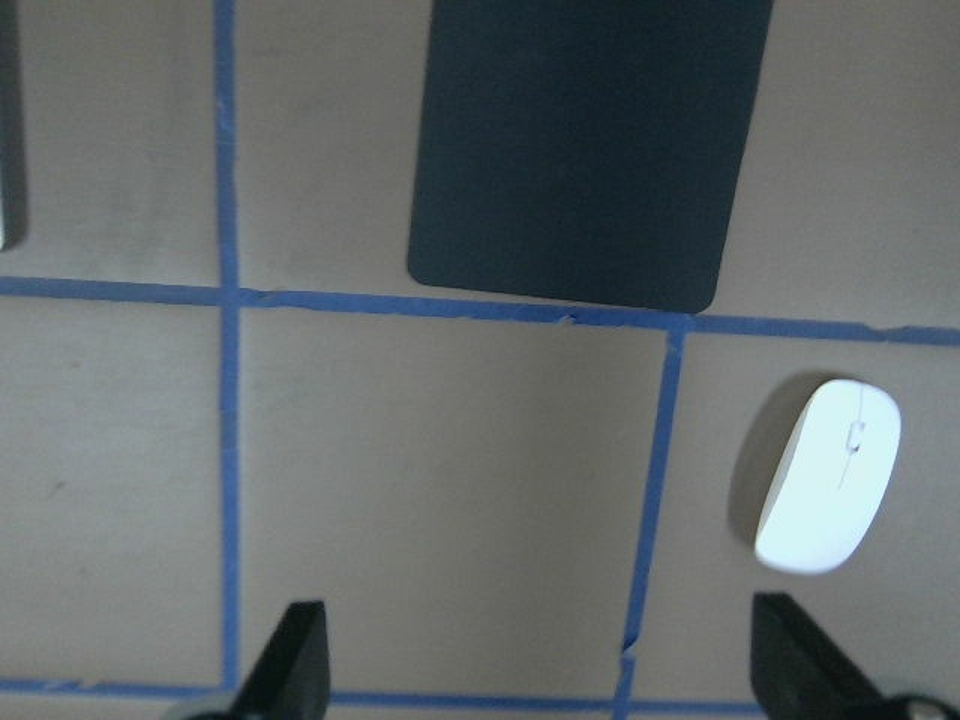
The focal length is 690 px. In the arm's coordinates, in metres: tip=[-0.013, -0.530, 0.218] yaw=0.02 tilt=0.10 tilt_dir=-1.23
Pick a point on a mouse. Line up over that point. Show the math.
Mouse: at (828, 477)
Spot straight below the gripper: (494, 391)
Error right in the picture: about 0.178 m
Error up in the picture: about -0.047 m
Picture right, in the arm's axes = (cos(yaw), sin(yaw)) = (cos(0.02), sin(0.02)) = (1.000, 0.020)
Picture up, in the arm's axes = (-sin(yaw), cos(yaw)) = (-0.020, 1.000)
Move = error right * picture right + error up * picture up = 0.178 * (1.000, 0.020) + (-0.047) * (-0.020, 1.000) = (0.179, -0.043) m
Goal = tip + move = (-0.013, -0.530) + (0.179, -0.043) = (0.166, -0.573) m
Distance to move = sqrt(0.179^2 + (-0.043)^2) = 0.184 m
Lined up before the move (within 0.02 m)? 0.184 >= 0.02, so no
